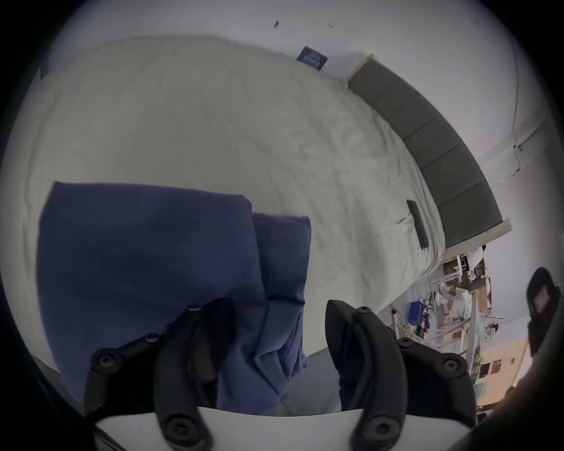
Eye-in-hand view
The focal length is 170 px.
**Work out how far point (201,187) is from the camera's viewpoint.
Options: 63.4 centimeters | 14.6 centimeters | 30.4 centimeters | 132.2 centimeters**
14.6 centimeters

**the depth at point (317,249)?
Options: 18.4 centimeters | 9.0 centimeters**
18.4 centimeters

**I'd like the distance from the camera to point (354,92).
Options: 111.9 centimeters | 72.5 centimeters**
72.5 centimeters

**which one closer to camera, point (383,133) or point (173,175)?
Options: point (173,175) | point (383,133)**
point (173,175)

**Which is the closer of the two, point (344,212) or point (284,182)?
Options: point (284,182) | point (344,212)**
point (284,182)

**So how far is point (284,182) from point (354,92)?
Options: 208.4 centimeters | 101.1 centimeters | 429.6 centimeters**
101.1 centimeters

